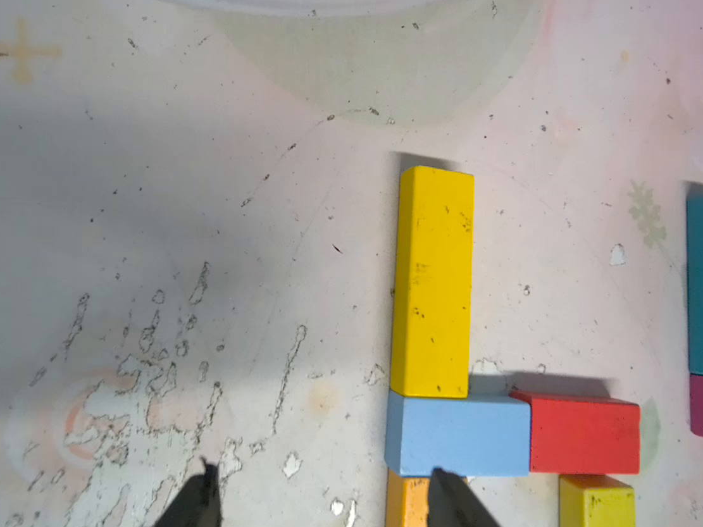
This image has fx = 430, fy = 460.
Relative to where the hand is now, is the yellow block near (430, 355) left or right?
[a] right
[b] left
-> a
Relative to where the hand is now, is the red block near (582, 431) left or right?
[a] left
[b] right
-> b
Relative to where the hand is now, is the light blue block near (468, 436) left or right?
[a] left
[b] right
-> b
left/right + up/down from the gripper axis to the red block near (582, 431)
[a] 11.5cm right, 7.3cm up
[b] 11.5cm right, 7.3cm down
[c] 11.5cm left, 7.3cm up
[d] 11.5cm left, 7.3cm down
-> b
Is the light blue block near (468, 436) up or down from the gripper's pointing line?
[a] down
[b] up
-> a
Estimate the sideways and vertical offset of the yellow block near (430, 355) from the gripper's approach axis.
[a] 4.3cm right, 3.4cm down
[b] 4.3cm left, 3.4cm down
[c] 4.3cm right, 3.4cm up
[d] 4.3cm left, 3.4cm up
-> a
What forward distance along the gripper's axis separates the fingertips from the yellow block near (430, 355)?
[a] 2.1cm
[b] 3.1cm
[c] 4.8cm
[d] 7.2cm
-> d
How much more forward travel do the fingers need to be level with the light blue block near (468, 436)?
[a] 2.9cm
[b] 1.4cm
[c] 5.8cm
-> c
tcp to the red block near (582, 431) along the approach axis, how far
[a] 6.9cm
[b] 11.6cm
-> a
